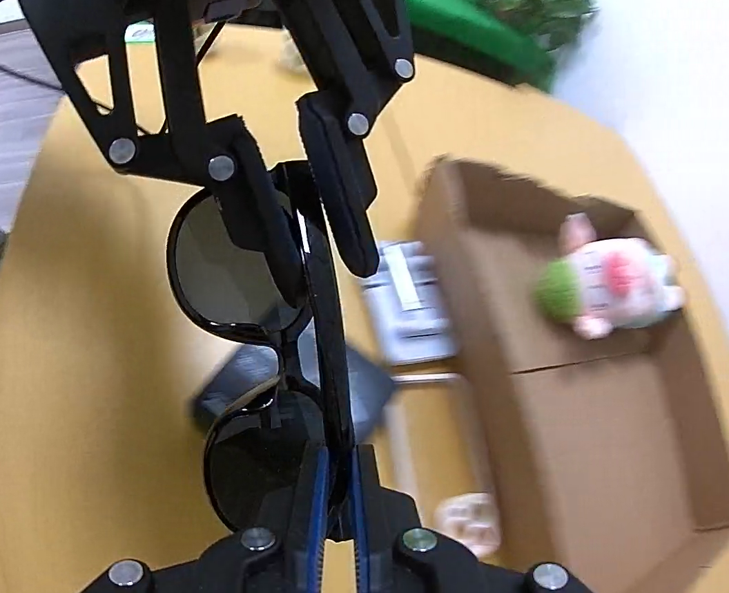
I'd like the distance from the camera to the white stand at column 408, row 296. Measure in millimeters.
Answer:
about 388mm
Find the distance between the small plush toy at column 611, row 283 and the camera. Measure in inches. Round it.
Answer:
about 16in
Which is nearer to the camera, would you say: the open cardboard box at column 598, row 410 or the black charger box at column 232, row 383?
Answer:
the black charger box
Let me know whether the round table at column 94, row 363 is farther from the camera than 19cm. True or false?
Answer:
true
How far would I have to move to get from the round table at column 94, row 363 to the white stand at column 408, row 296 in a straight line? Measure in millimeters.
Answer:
about 274mm
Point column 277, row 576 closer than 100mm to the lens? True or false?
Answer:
true
